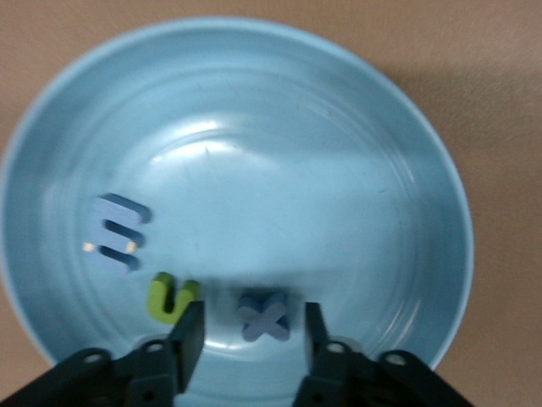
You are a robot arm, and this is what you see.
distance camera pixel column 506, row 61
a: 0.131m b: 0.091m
a
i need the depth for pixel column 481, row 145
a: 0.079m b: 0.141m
b
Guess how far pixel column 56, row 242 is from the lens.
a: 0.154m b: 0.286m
a
